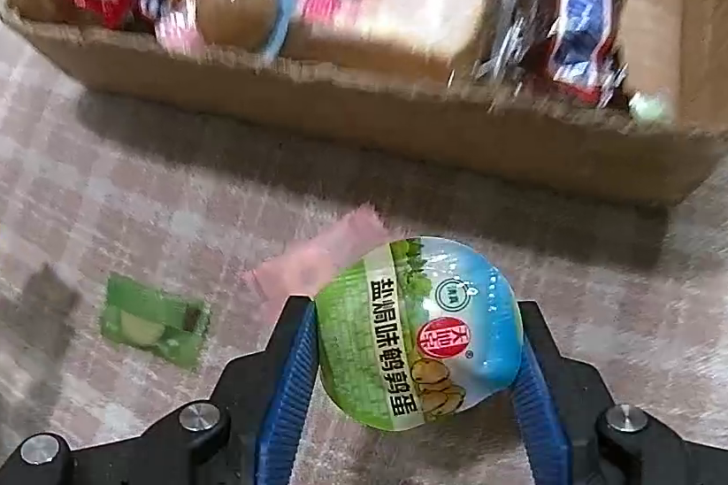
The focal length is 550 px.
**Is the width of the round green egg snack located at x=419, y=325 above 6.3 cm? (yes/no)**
no

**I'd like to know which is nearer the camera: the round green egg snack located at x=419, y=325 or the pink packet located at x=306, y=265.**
the round green egg snack

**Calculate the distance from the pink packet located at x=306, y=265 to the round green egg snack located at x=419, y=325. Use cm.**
approx. 8.0 cm

